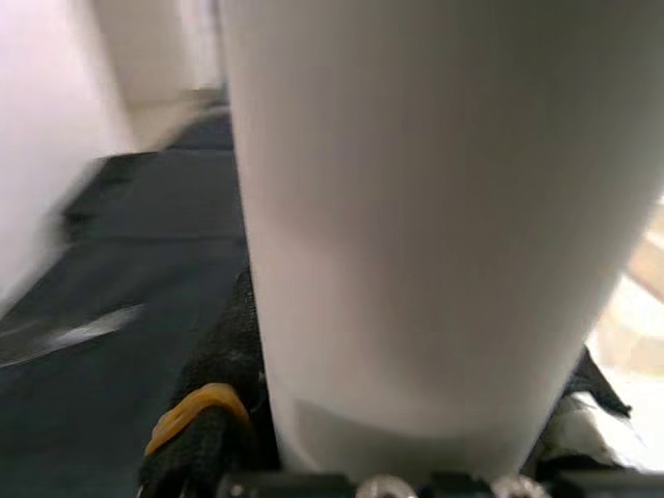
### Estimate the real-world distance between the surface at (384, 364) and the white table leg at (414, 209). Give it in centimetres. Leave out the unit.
2.5

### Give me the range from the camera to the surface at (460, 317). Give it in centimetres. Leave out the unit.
5.7

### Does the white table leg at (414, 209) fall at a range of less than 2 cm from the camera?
no

